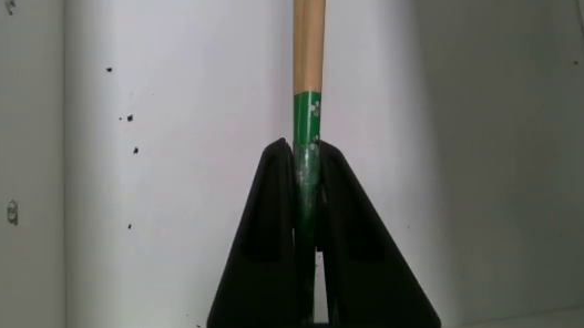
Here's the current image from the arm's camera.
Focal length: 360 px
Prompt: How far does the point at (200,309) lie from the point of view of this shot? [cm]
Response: Around 21.8 centimetres.

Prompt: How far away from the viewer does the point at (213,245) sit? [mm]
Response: Around 225 millimetres.

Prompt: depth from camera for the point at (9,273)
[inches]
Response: Around 5.8 inches.

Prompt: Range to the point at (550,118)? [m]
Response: Around 0.283 metres.

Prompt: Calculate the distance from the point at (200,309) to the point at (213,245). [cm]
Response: Around 3.9 centimetres.

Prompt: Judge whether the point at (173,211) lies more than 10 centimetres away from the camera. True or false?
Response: True.

